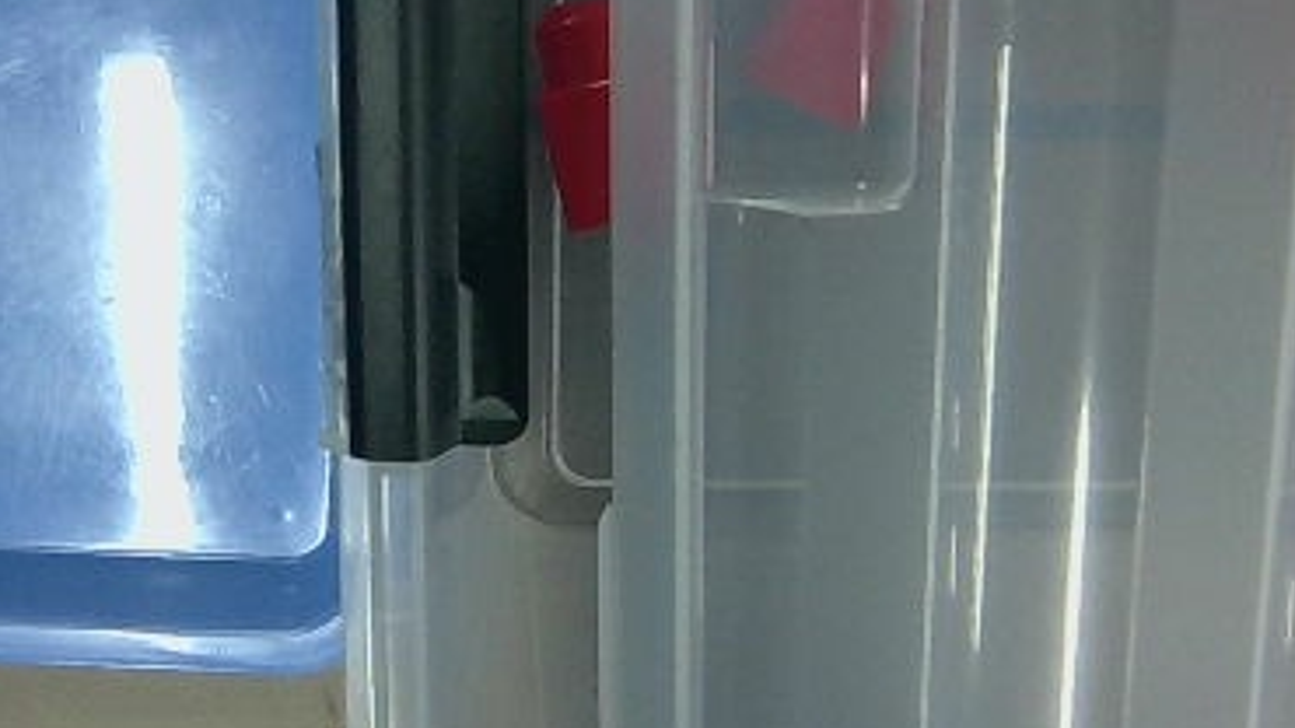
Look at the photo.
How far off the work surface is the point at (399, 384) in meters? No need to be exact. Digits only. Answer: 0.17
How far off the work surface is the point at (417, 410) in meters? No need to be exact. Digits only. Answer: 0.17
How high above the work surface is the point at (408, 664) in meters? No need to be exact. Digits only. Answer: 0.16
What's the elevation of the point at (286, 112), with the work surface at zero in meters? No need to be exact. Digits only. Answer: 0.00
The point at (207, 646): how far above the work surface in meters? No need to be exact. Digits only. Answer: 0.02
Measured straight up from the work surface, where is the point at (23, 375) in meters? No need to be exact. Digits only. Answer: 0.00
